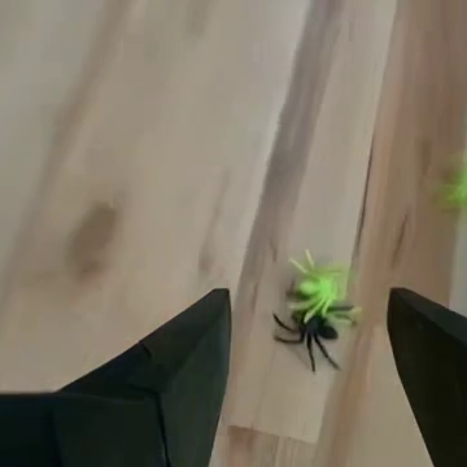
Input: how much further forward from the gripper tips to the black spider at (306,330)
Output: 0.050 metres
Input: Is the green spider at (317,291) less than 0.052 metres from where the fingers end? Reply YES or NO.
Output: NO
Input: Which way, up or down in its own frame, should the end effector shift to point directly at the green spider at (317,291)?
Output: down
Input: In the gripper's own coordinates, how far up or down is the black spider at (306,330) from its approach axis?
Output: 0.041 metres down
